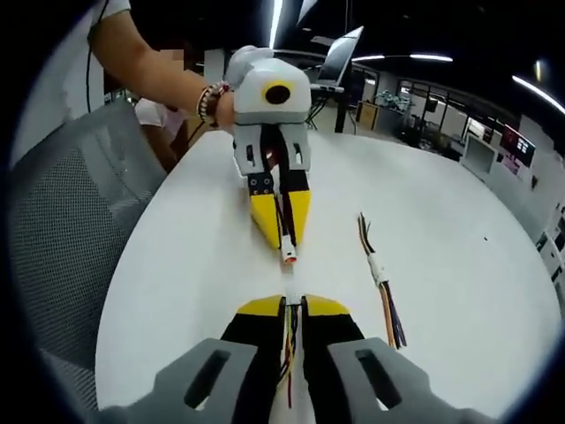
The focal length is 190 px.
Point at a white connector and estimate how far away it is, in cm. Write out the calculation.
Pixel: (287, 249)
Endpoints: (284, 235), (290, 263)
Apparent size = √((290 - 284)² + (263 - 235)²) = 29 px
Real size ≈ 2.5 cm
Distance = focal length × real size / apparent size = 190 × 2.5 / 29 = 16.4 cm
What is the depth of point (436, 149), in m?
3.25
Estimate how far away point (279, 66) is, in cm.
13.1
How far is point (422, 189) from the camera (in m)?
0.33
